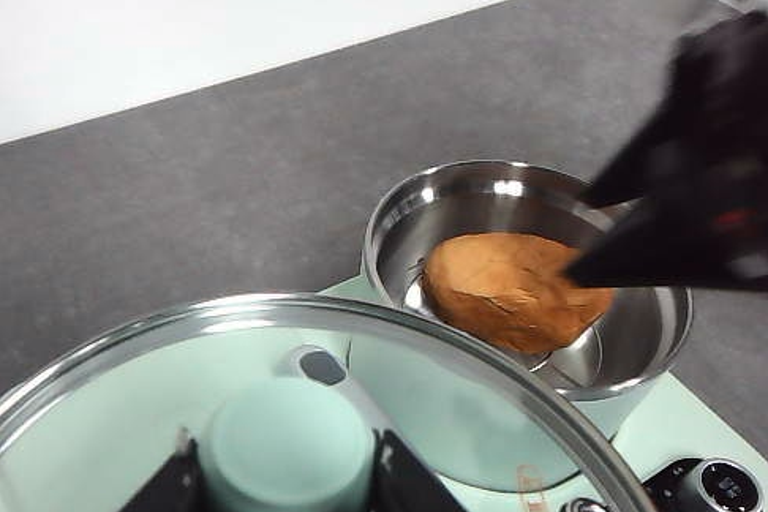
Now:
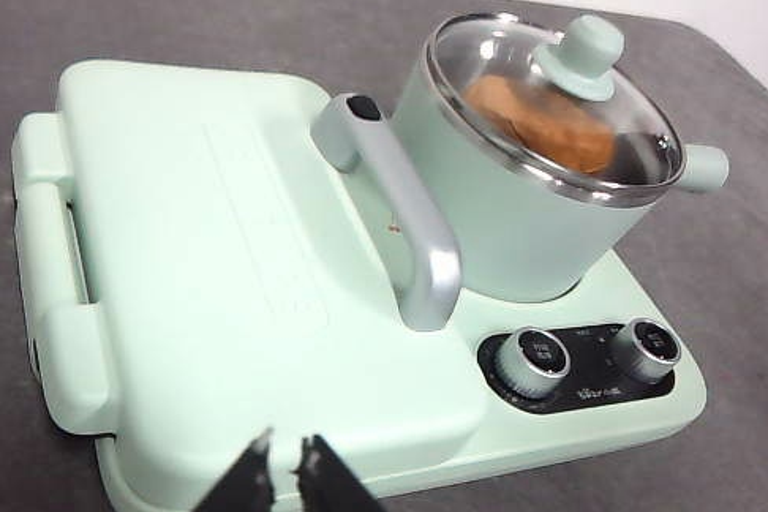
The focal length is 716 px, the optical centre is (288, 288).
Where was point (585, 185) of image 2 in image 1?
[598, 386]
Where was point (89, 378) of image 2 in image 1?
out of view
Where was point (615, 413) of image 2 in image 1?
out of view
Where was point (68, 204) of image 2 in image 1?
out of view
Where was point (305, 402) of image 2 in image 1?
out of view
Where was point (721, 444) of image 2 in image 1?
out of view
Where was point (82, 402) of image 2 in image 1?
out of view
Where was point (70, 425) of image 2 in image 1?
out of view
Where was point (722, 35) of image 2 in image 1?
out of view
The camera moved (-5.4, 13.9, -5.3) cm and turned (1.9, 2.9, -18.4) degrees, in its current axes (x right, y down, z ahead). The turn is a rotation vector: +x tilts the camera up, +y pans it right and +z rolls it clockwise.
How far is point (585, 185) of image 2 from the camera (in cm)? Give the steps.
Match in image 1: (598, 386)
Lens distortion: small
Without the rotation = (598, 386) rotated by (-1.9, -2.9, 18.4) degrees = (509, 494)
Parallax in y = 494 - 185 = 309 px
Pixels from centre = 494 - 288 = 206 px
Depth = (focal length · move down - pixels from centre · move ahead) / parallax = (716 · 13.9 - 206 · (-5.3)) / 309 = (9952.4 - (-1091.8)) / 309 = 11044.2 / 309 = 35.7 cm
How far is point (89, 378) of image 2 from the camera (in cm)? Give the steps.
Match in image 1: out of view, so can't triangulate
Estimated depth ≈ 28.0 cm
